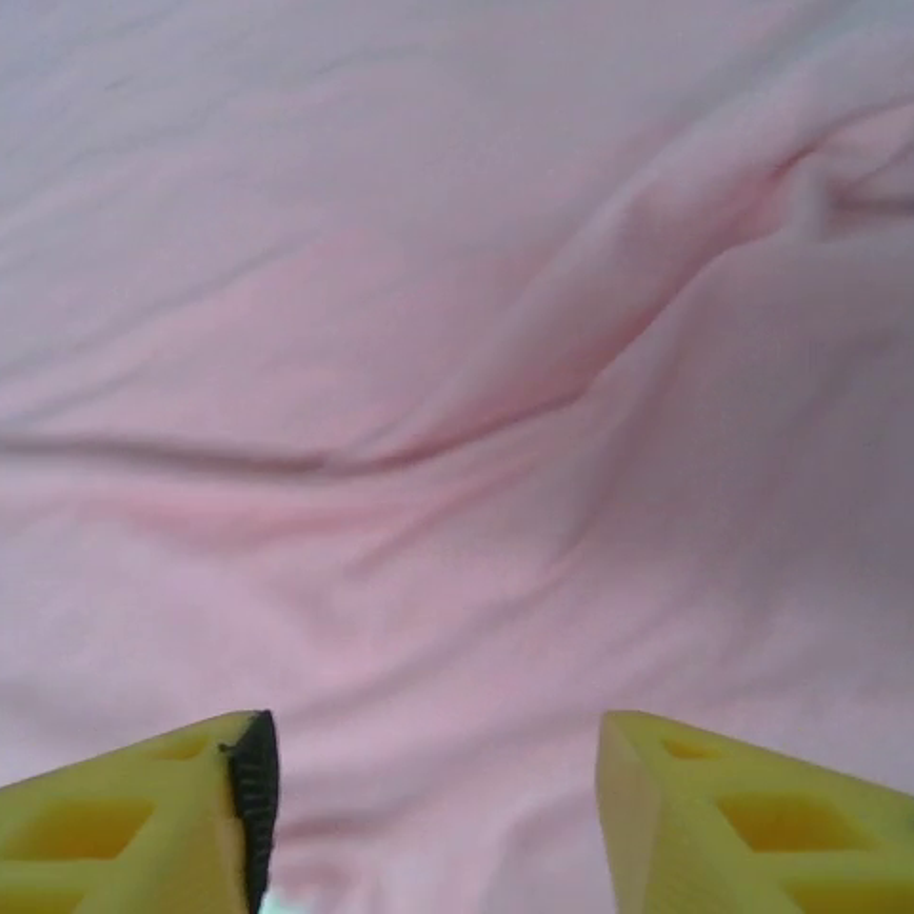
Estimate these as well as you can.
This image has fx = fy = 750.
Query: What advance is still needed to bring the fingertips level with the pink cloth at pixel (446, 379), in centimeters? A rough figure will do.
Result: 14 cm forward.
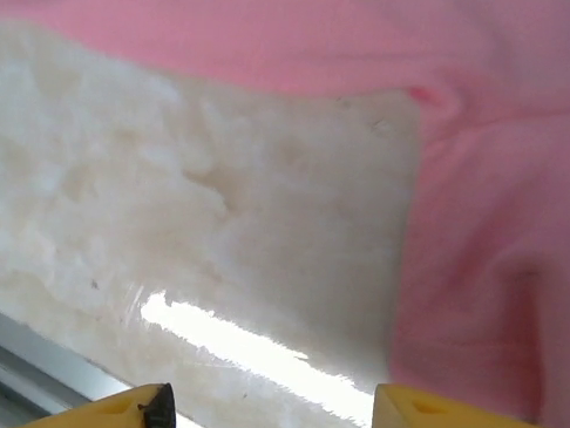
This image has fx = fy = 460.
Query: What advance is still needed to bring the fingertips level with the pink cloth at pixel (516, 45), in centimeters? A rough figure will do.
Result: 8 cm forward.
